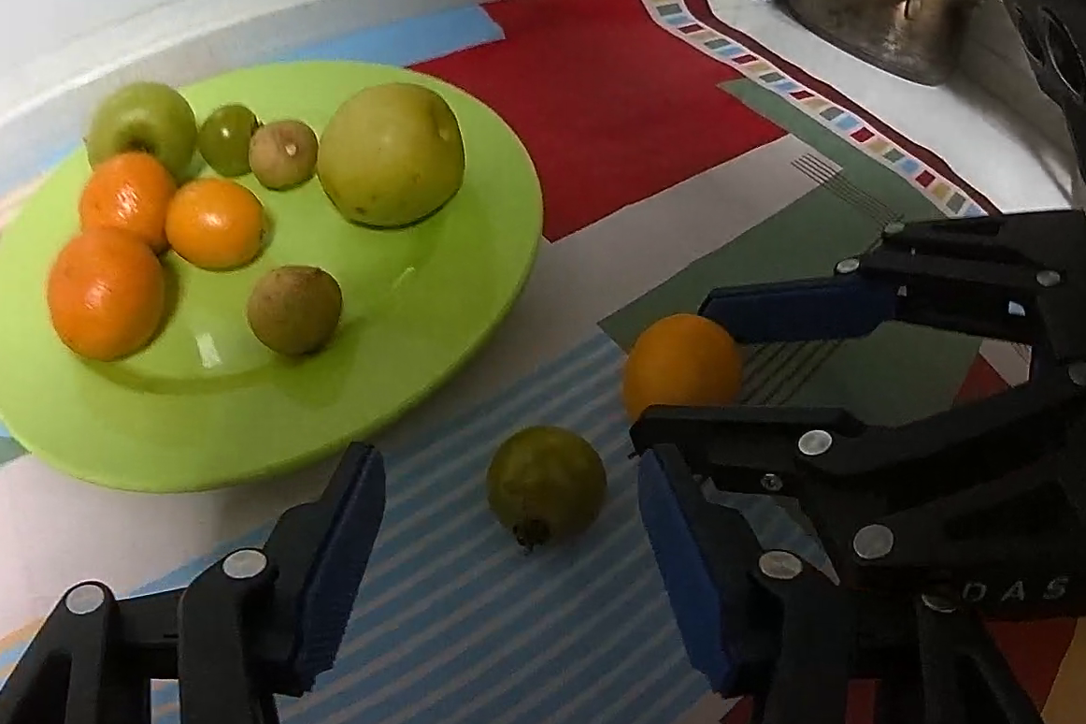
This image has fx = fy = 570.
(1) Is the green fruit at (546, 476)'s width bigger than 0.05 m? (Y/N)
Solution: N
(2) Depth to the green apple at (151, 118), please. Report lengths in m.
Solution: roughly 0.180 m
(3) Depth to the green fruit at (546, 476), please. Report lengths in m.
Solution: roughly 0.122 m
